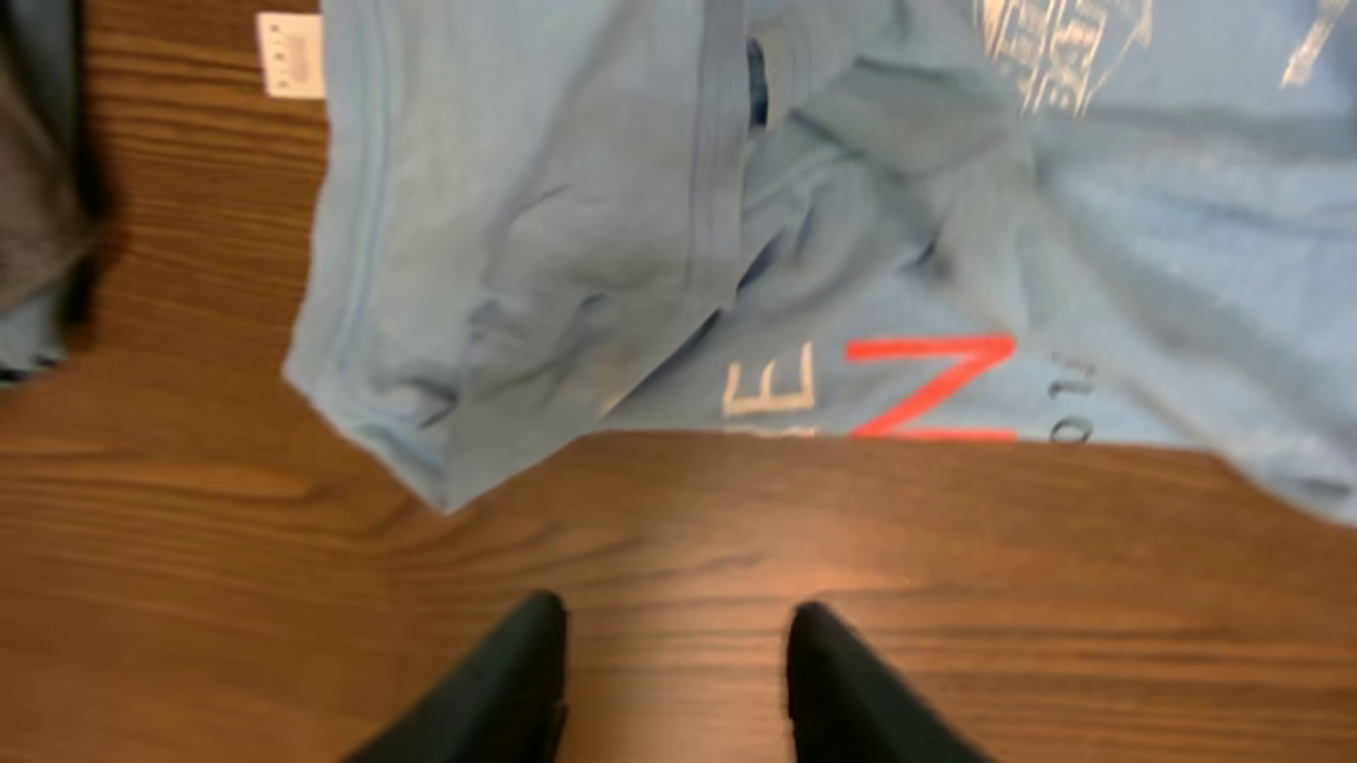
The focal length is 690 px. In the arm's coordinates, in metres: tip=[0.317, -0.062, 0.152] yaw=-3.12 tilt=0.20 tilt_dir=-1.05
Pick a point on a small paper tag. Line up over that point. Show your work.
Small paper tag: at (289, 30)
Spot straight below the gripper: (720, 357)
Offset right in the image: about -0.148 m
Offset up in the image: about 0.107 m
Image right, in the arm's axes = (cos(yaw), sin(yaw)) = (cos(-3.12), sin(-3.12)) = (-1.000, -0.022)
Image up, in the arm's axes = (-sin(yaw), cos(yaw)) = (0.022, -1.000)
Move = offset right * image right + offset up * image up = -0.148 * (-1.000, -0.022) + 0.107 * (0.022, -1.000) = (0.150, -0.104) m
Goal = tip + move = (0.317, -0.062) + (0.150, -0.104) = (0.467, -0.166) m
Distance to move = sqrt(0.150^2 + (-0.104)^2) = 0.183 m
Lined up already (within 0.02 m)? 0.183 >= 0.02, so no
